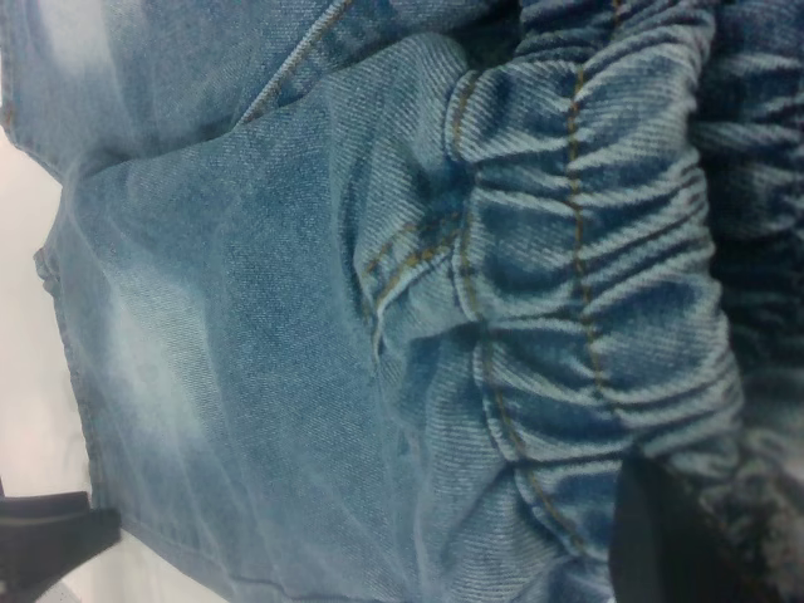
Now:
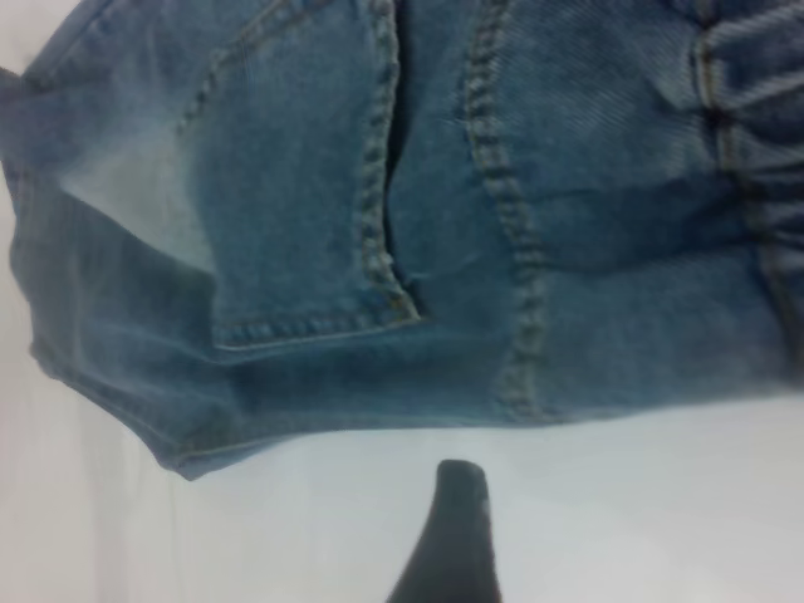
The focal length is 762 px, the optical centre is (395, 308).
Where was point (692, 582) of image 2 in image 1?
out of view
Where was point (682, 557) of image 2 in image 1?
out of view
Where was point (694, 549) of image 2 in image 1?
out of view
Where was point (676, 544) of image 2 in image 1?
out of view
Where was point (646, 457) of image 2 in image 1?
out of view
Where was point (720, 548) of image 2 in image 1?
out of view
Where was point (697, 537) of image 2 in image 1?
out of view
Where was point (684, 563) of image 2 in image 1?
out of view
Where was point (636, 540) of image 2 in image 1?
out of view
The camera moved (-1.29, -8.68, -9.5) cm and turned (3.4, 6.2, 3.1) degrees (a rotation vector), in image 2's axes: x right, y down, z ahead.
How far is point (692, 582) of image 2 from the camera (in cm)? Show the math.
Same point in image 1: out of view, so can't triangulate
Depth ≈ 21.2 cm
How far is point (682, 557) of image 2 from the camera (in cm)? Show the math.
Same point in image 1: out of view, so can't triangulate
Depth ≈ 21.3 cm
